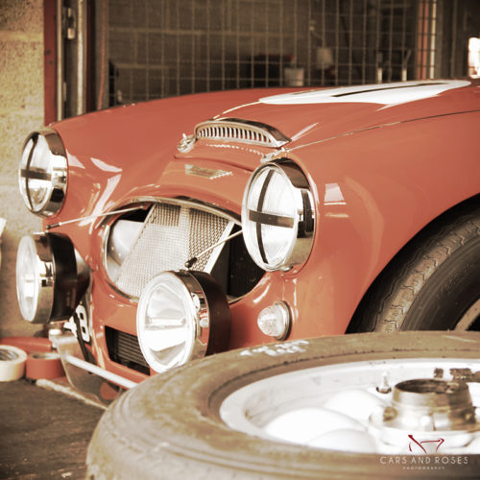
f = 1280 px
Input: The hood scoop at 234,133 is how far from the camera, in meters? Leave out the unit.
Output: 2.59
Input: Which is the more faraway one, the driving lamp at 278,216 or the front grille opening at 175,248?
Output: front grille opening
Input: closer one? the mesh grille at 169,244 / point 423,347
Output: point 423,347
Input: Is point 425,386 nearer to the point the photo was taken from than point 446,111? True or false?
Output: true
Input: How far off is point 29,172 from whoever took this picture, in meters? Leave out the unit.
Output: 3.06
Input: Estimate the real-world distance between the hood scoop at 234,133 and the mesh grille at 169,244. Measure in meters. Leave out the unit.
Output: 0.28
